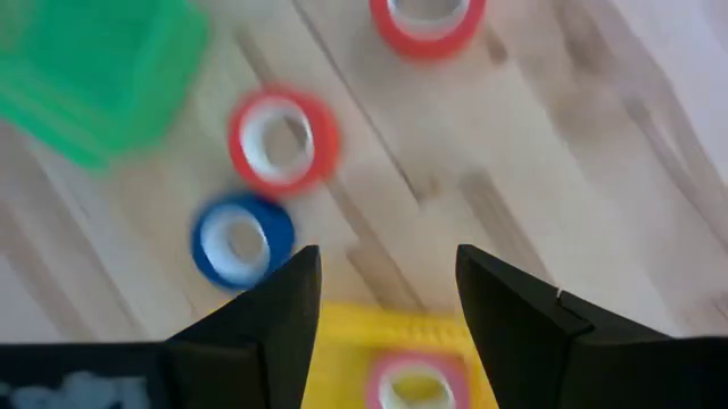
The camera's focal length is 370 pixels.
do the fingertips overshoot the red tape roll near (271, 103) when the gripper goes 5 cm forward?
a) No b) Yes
a) No
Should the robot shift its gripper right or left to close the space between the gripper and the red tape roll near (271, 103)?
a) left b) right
a) left
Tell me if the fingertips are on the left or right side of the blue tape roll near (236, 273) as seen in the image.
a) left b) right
b) right
